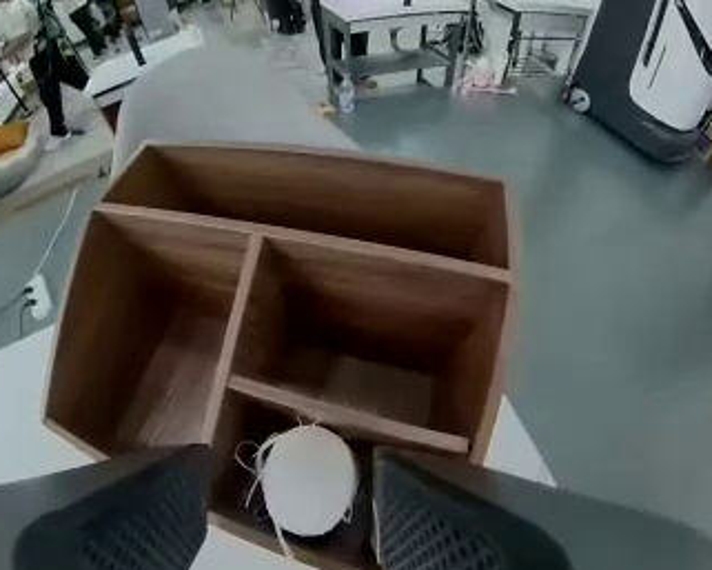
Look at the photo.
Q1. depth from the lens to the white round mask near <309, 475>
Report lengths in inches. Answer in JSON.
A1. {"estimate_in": 4.6}

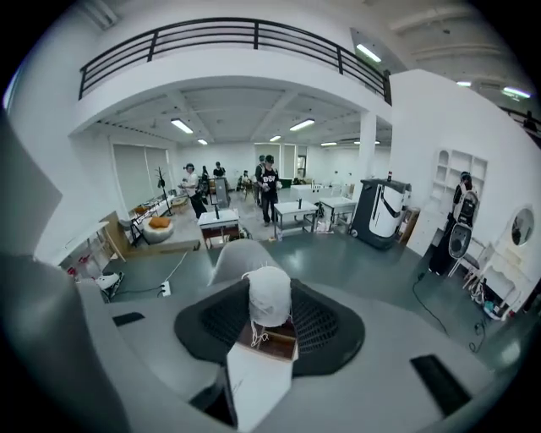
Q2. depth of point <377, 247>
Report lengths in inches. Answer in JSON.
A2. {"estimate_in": 68.4}

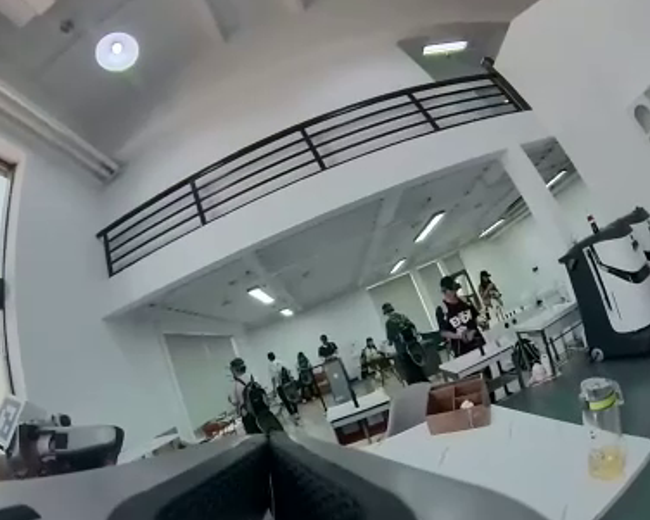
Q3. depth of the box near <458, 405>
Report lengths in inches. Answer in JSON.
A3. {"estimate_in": 29.1}

